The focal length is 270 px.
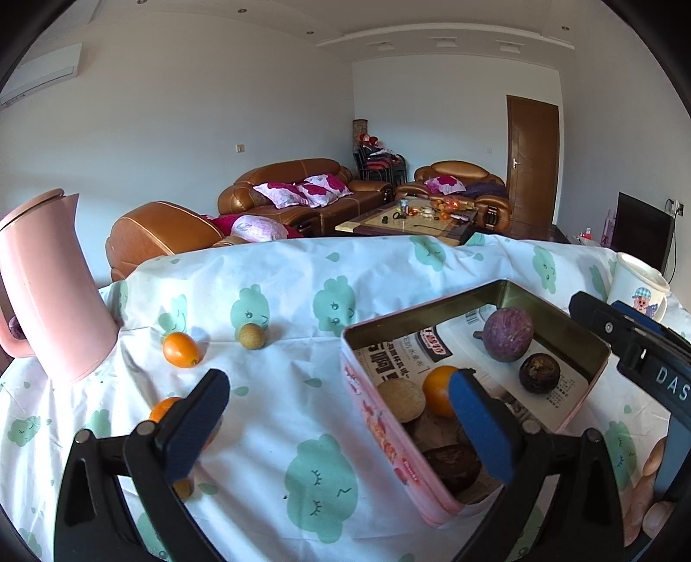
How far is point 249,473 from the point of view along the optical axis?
135 millimetres

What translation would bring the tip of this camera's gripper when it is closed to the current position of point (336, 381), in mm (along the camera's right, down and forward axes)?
(-1, 34, 76)

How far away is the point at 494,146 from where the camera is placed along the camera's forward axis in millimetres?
3074

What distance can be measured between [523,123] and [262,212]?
402.1 cm

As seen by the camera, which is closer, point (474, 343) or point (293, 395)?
point (293, 395)

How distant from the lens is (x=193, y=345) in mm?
223

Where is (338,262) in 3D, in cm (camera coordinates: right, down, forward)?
(0.1, -3.6, 28.1)

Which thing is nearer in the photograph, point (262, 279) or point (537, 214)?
point (262, 279)

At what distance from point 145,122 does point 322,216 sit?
1886 millimetres

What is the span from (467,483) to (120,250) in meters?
1.729

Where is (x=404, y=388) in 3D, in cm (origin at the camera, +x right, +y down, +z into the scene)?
(4.3, 5.9, 15.8)

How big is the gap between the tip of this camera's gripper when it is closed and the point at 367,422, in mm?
65

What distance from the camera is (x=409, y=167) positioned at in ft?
12.868

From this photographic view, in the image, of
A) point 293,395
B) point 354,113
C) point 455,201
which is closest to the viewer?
point 293,395

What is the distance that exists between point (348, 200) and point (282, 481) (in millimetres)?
2897

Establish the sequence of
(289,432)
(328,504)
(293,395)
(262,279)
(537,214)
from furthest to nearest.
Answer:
(537,214) > (262,279) > (293,395) > (289,432) > (328,504)

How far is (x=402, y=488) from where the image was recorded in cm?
12.3

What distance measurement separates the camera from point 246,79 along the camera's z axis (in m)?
2.066

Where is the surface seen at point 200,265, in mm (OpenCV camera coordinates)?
(-168, -37, 291)

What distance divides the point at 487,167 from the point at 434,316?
430.0cm

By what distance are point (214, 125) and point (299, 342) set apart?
2.746m

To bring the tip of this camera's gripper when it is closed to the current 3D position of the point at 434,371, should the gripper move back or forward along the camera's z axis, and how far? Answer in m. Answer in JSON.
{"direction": "forward", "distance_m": 0.039}

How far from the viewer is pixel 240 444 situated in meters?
0.154

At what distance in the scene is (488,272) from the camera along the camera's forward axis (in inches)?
10.48

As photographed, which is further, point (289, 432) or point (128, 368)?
point (128, 368)

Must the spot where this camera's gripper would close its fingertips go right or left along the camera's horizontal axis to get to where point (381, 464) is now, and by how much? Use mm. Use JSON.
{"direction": "right", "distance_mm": 27}

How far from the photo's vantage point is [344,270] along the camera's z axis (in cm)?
27.7
